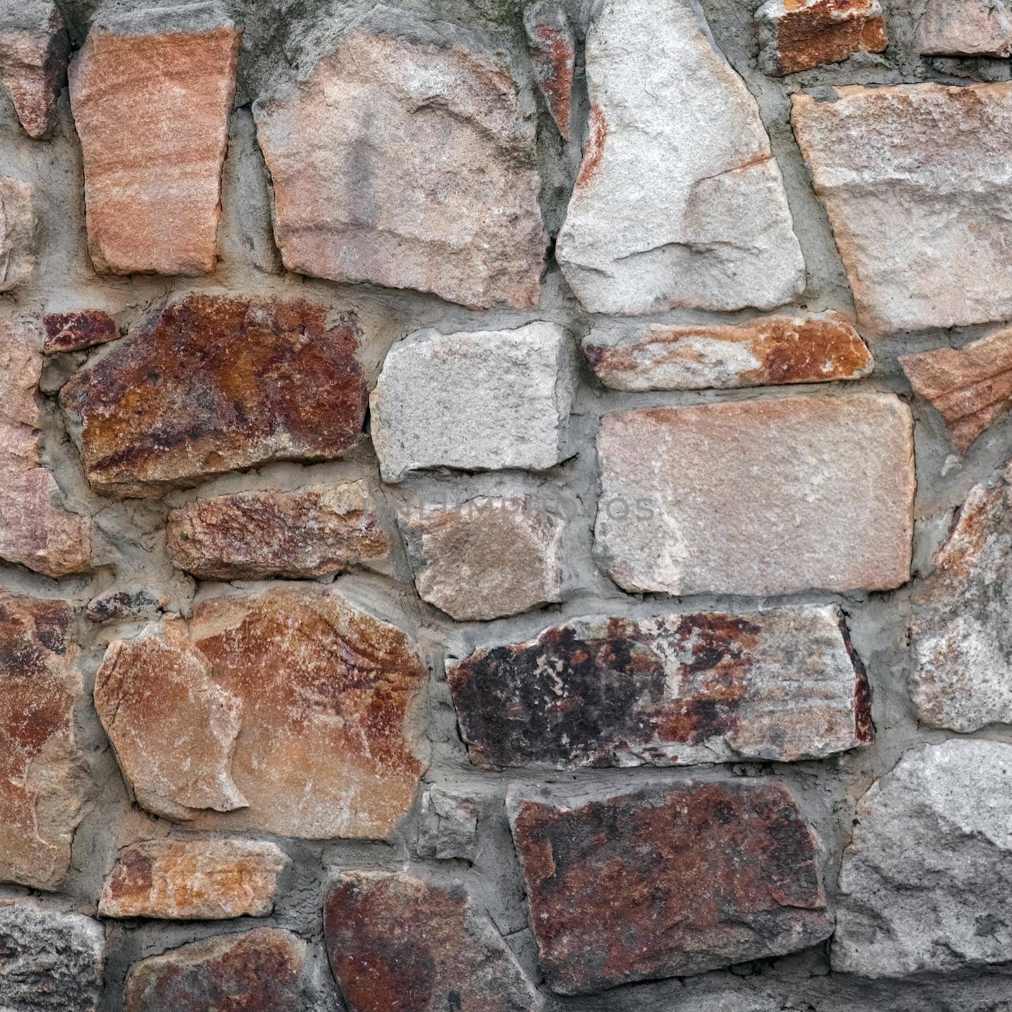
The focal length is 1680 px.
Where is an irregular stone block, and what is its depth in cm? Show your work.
Position in the image: (665, 691)
Opposite edges: (455, 703), (865, 681)
Size in pixels = sqrt((865 - 455)^2 + (703 - 681)^2) = 411 px
True size: about 35.2 cm
Distance from the camera = focal length * true size / size in pixels = 1680 * 35.2 / 411 = 143.9 cm
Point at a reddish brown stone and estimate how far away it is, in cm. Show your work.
Position in the image: (668, 880)
Opposite edges: (529, 890), (817, 871)
Size in pixels = sqrt((817 - 529)^2 + (890 - 871)^2) = 289 px
True size: about 24.9 cm
Distance from the camera = focal length * true size / size in pixels = 1680 * 24.9 / 289 = 144.7 cm
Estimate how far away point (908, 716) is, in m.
1.423
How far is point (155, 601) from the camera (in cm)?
154.9
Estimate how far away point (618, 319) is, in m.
1.455
